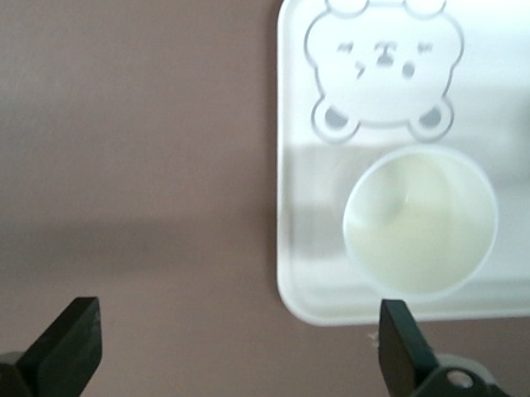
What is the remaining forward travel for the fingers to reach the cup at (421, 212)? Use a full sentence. Along where the gripper points, the separation between its tips and the cup at (421, 212) is 147 mm.
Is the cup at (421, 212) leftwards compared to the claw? No
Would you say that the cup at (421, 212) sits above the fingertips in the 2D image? Yes.
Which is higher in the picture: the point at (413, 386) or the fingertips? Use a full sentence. In the picture, the fingertips appear higher than the point at (413, 386).
